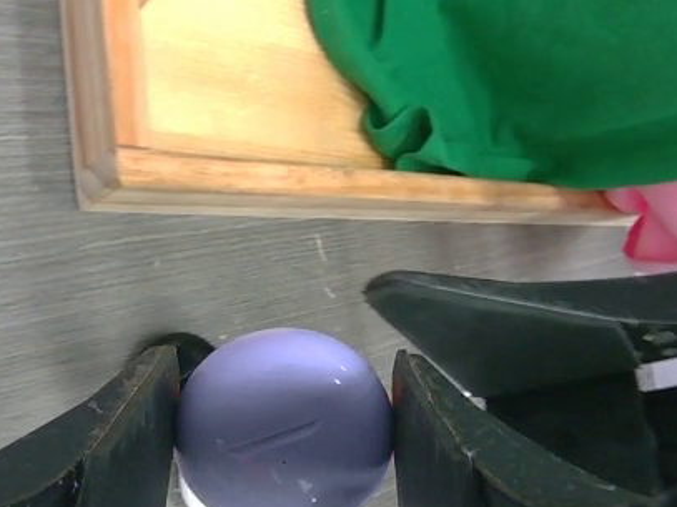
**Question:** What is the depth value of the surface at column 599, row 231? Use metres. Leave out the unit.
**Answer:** 0.601

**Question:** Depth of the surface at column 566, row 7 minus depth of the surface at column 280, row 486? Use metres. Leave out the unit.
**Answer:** 0.257

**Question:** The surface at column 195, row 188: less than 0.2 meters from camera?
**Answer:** no

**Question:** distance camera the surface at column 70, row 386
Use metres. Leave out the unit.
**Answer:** 0.278

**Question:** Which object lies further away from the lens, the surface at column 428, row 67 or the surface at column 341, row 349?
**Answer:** surface at column 428, row 67

